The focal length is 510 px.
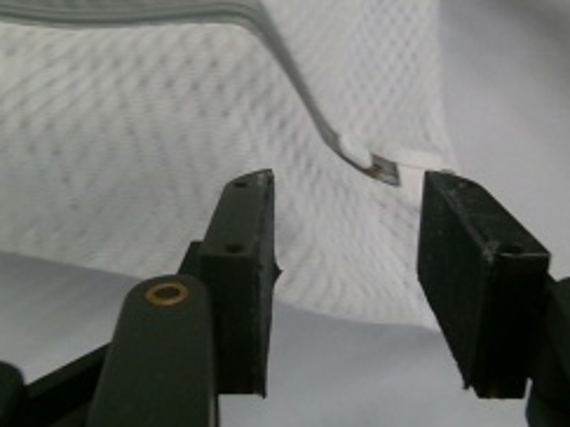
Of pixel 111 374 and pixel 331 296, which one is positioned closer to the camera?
pixel 111 374

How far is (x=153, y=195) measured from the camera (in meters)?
0.16

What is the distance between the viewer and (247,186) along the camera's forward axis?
4.26 inches

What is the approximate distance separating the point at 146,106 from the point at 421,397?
0.470ft

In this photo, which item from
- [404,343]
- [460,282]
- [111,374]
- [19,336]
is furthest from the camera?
[404,343]

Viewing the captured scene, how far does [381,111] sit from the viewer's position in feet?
0.75

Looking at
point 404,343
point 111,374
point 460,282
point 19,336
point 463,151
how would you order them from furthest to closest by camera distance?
point 463,151 > point 404,343 > point 19,336 > point 460,282 > point 111,374

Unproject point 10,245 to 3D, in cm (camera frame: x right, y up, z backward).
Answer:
(-8.4, -1.0, -15.9)

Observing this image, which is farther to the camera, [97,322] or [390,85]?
[390,85]

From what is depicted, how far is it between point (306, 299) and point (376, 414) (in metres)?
0.05

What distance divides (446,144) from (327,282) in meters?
0.10

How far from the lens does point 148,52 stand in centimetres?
16.1

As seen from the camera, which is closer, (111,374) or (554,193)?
(111,374)

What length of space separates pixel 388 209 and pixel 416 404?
77 mm

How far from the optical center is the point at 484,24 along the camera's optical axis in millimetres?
315

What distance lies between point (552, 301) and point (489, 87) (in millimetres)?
244

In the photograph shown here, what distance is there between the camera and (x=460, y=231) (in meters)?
0.09

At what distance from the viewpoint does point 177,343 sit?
0.07m

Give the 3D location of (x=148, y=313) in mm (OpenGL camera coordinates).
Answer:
(-19, -14, -71)

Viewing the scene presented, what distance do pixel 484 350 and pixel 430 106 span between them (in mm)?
180

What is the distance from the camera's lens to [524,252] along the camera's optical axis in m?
0.08

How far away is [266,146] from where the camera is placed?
0.555 feet

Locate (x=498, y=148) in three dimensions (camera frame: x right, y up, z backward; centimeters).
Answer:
(11.3, 3.4, -26.6)
